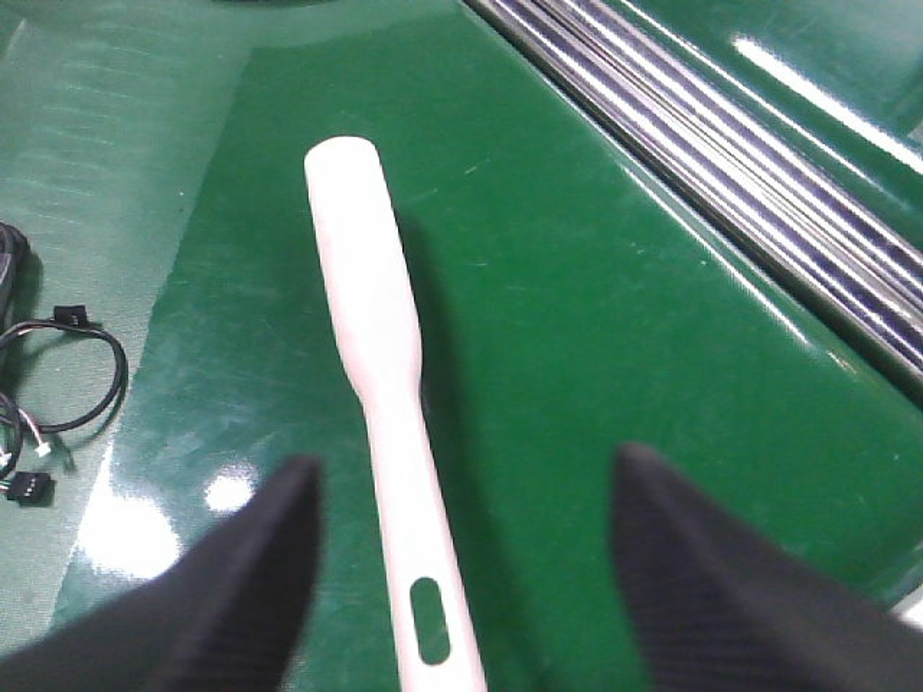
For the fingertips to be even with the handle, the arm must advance 19.5 centimetres.
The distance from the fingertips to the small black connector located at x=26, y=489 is 28.6 centimetres.
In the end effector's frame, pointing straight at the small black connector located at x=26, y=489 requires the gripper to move down.
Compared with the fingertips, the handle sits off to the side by 3.9 centimetres left.
